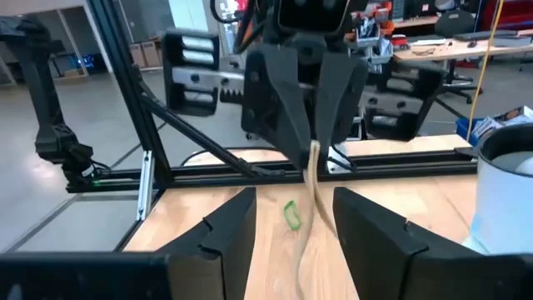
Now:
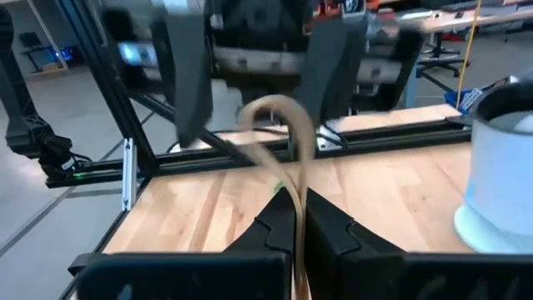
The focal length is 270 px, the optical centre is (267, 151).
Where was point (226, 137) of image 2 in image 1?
[240, 154]
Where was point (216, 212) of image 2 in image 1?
hidden
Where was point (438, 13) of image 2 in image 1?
[451, 42]
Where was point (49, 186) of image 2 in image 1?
[69, 191]
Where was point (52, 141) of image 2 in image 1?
[76, 149]
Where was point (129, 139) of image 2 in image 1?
[148, 152]
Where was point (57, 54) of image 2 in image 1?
[79, 61]
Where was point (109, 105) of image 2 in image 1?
[133, 119]
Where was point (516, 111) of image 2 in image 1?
[520, 151]
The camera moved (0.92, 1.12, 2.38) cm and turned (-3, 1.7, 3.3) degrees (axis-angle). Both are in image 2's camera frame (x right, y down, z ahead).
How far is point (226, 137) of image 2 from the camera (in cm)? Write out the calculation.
Match in image 1: (240, 154)
Lens distortion: small
With the camera's turn undone = (240, 154) rotated by (3, -1.7, -3.3) degrees = (232, 142)
Shift in x = 232 - 226 = 6 px, too small to triangulate
Depth ≈ 71.1 cm
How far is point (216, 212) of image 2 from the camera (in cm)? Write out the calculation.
Match in image 1: hidden, so can't triangulate
Depth ≈ 49.1 cm
